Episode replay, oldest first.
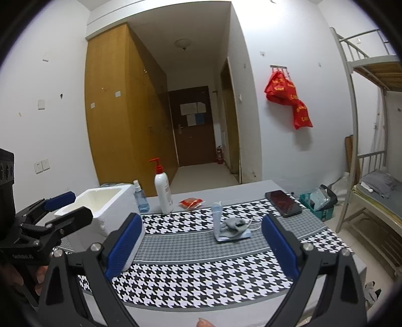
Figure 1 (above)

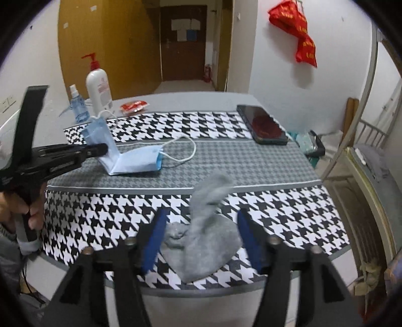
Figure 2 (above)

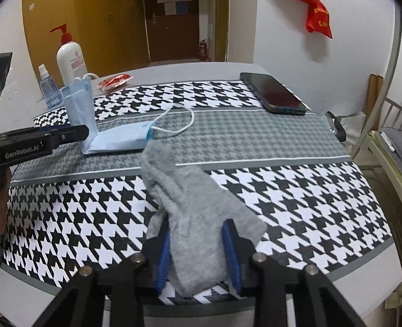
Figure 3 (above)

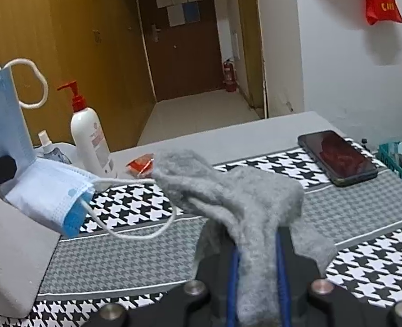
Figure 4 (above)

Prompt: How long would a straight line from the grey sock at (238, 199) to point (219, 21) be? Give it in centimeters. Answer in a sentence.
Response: I'd say 393 cm.

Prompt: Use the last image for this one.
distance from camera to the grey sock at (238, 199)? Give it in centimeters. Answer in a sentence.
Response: It's 11 cm away.

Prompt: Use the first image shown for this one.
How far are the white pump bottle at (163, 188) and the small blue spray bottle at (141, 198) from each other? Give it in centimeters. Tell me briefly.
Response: Just about 12 cm.

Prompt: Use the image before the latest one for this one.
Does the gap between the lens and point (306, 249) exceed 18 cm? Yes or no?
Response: no

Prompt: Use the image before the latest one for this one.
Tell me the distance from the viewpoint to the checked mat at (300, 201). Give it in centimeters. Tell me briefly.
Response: About 15 cm.

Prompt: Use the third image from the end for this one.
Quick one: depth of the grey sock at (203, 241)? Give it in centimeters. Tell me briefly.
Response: Roughly 14 cm.

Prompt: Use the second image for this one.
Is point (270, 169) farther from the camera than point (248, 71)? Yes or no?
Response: no

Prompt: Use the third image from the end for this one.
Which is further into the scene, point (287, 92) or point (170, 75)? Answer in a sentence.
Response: Point (170, 75) is more distant.

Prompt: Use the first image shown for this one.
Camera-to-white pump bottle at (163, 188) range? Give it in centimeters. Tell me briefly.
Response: Close to 51 cm.

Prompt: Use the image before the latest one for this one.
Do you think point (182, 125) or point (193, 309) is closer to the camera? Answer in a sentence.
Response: Point (193, 309) is closer.

